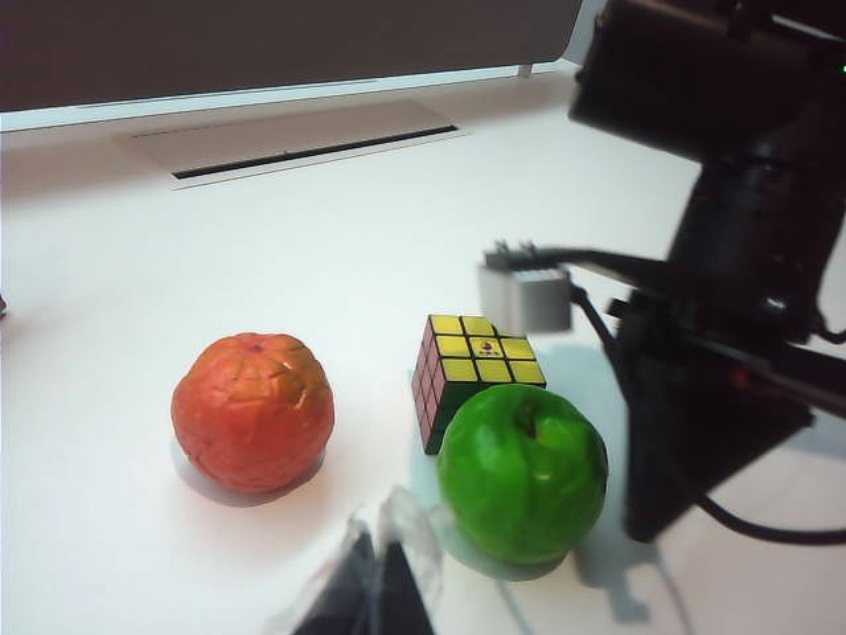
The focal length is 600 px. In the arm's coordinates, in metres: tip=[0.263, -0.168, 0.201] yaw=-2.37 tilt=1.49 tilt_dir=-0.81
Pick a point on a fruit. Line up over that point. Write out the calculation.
Fruit: at (251, 406)
Spot straight below the gripper: below the image
Error right in the image ≈ -0.059 m
Error up in the image ≈ 0.137 m
Image right, in the arm's axes = (cos(yaw), sin(yaw)) = (cos(-2.37), sin(-2.37)) = (-0.717, -0.697)
Image up, in the arm's axes = (-sin(yaw), cos(yaw)) = (0.697, -0.717)
Move = error right × image right + error up × image up = -0.059 × (-0.717, -0.697) + 0.137 × (0.697, -0.717) = (0.138, -0.057) m
Goal = tip + move = (0.263, -0.168) + (0.138, -0.057) = (0.401, -0.225) m
Length of the move = √(0.138² + (-0.057)²) = 0.149 m
Lined up already (within 0.02 m)? 0.149 ≥ 0.02, so no
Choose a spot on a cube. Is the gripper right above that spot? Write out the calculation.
Cube: at (465, 356)
Spot straight below the gripper: below the image
Error right in the image ≈ 0.038 m
Error up in the image ≈ 0.201 m
Image right, in the arm's axes = (cos(yaw), sin(yaw)) = (cos(-2.37), sin(-2.37)) = (-0.717, -0.697)
Image up, in the arm's axes = (-sin(yaw), cos(yaw)) = (0.697, -0.717)
Move = error right × image right + error up × image up = 0.038 × (-0.717, -0.697) + 0.201 × (0.697, -0.717) = (0.113, -0.171) m
Goal = tip + move = (0.263, -0.168) + (0.113, -0.171) = (0.376, -0.339) m
Length of the move = √(0.113² + (-0.171)²) = 0.205 m
Lined up (within 0.02 m)? 0.205 ≥ 0.02, so no
